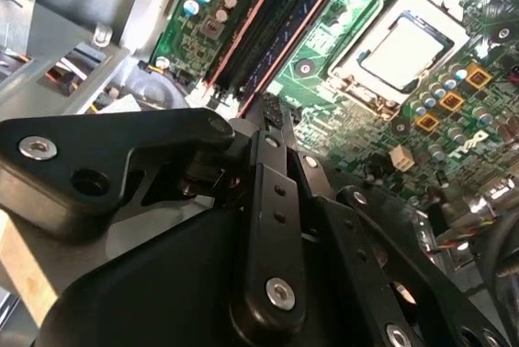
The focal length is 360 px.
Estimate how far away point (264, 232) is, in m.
0.07
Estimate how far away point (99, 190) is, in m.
0.07
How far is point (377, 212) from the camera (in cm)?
11.4
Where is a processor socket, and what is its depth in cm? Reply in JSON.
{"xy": [414, 36], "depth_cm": 19.2}
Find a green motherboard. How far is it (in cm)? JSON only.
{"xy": [459, 127], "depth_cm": 22.9}
